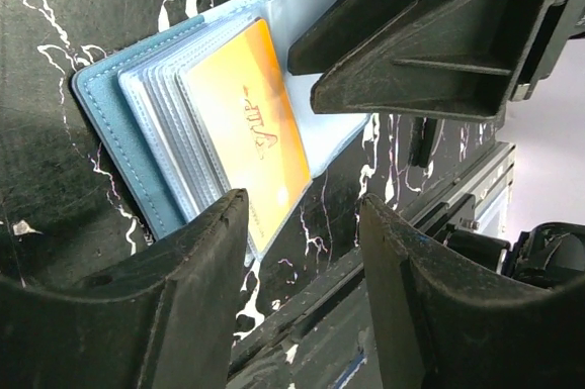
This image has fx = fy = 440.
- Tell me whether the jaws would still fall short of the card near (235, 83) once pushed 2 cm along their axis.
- Yes.
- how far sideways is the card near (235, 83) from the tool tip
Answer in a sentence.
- The left/right displacement of the card near (235, 83) relative to the tool tip is 1 in to the left.
